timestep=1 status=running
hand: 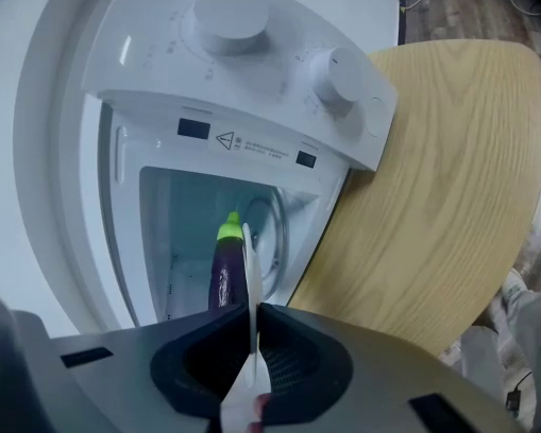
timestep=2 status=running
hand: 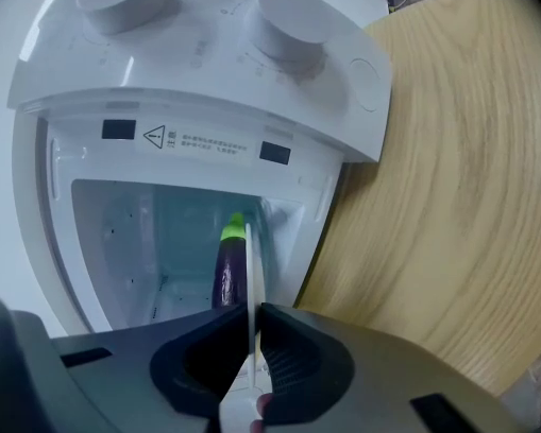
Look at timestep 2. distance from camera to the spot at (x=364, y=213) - 0.14 metres
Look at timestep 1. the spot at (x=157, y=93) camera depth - 0.06 metres
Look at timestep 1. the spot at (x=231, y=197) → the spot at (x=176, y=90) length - 0.33 metres
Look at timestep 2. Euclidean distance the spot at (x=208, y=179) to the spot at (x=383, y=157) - 0.14 metres
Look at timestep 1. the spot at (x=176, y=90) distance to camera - 0.06 metres
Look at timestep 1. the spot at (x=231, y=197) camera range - 0.39 metres
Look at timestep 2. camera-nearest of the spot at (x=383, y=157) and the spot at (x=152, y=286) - the spot at (x=383, y=157)
